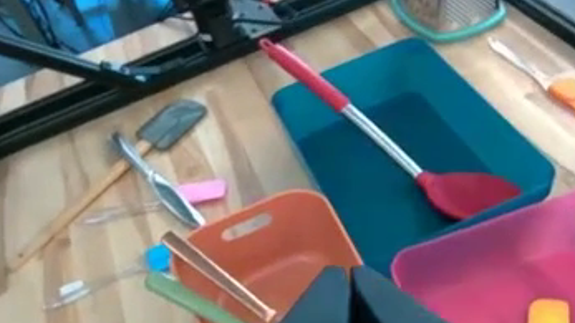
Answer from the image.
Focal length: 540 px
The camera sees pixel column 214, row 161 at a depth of 64.5 centimeters.
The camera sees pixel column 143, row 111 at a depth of 74.7 centimeters.
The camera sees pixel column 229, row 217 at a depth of 47.0 centimeters.
